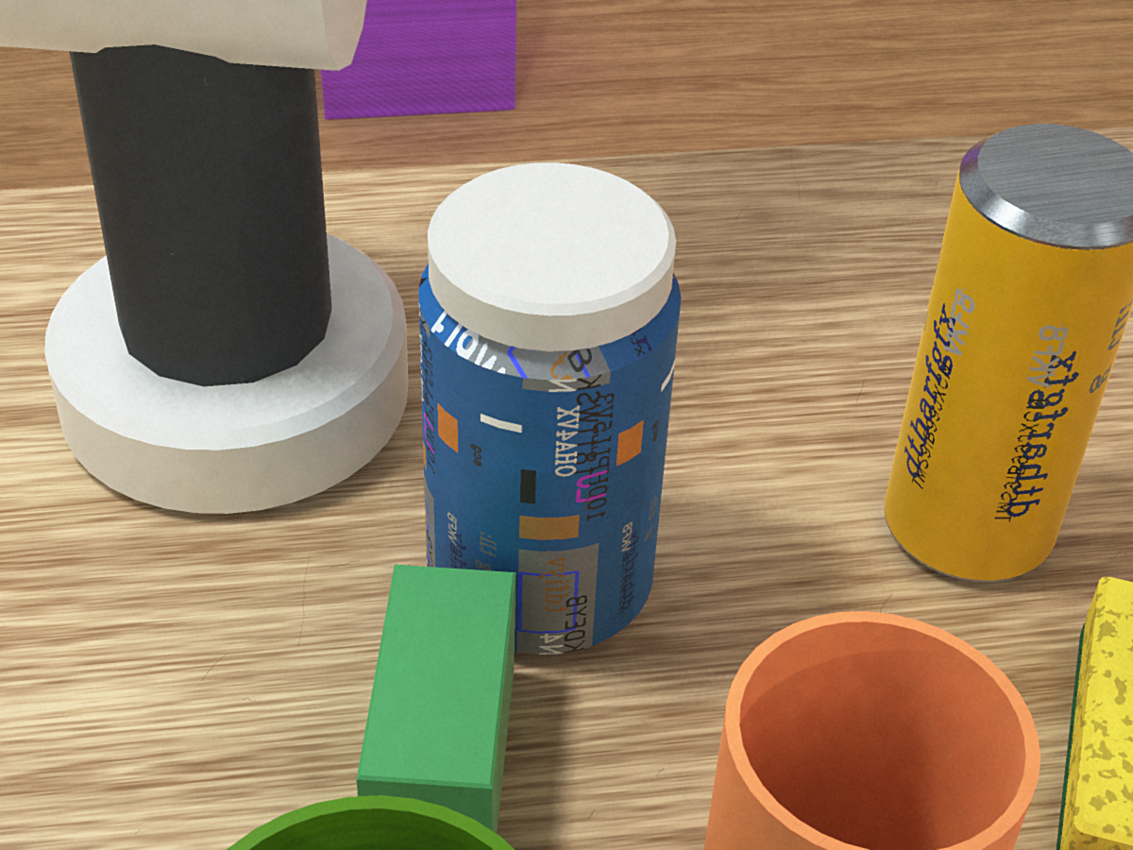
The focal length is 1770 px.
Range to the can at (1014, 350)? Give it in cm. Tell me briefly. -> Around 46.9cm.
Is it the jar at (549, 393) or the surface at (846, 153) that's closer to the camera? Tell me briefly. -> The jar at (549, 393) is in front.
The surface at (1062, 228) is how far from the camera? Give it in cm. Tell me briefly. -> The surface at (1062, 228) sits about 44.4cm away.
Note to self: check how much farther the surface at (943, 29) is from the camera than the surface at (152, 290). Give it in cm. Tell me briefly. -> The surface at (943, 29) is 163.3cm farther back.
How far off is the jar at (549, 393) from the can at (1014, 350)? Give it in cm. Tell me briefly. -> That's roughly 12.9cm.
